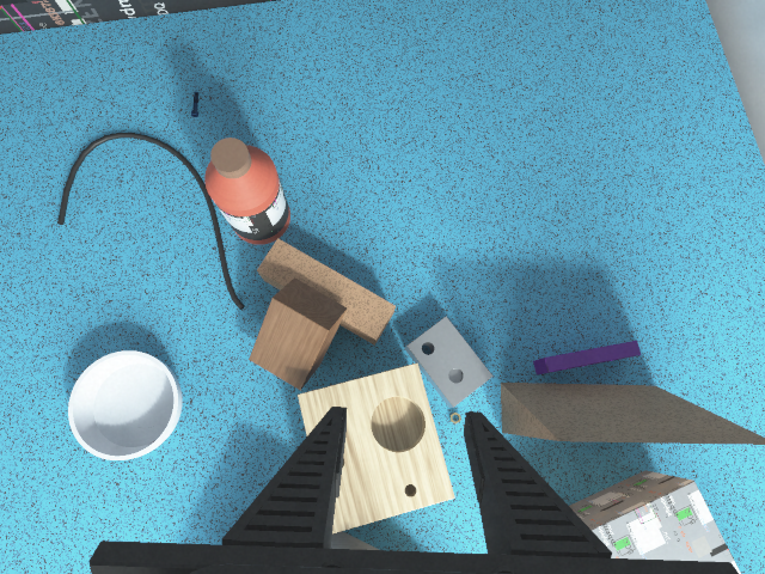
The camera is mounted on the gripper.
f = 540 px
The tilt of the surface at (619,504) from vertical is 0°.
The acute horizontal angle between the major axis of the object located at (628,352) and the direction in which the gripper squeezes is 13°.
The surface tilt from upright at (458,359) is 90°.
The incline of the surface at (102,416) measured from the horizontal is 0°.
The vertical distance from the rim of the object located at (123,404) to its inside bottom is 1 inch.
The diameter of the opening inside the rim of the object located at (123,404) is 4 inches.
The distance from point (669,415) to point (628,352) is 3 inches.
